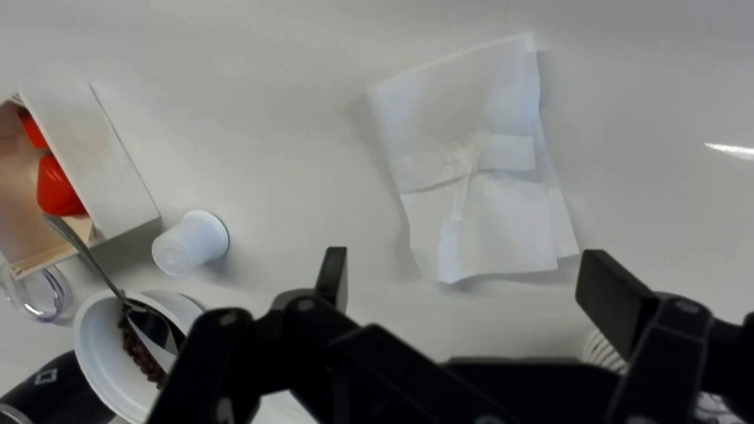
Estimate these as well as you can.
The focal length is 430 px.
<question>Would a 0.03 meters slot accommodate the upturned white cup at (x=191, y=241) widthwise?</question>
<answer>no</answer>
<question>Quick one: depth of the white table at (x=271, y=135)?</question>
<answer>about 35.3 centimeters</answer>
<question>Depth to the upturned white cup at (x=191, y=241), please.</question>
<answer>about 36.3 centimeters</answer>
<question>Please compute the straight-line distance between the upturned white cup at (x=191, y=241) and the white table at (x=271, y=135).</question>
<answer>about 11.2 centimeters</answer>
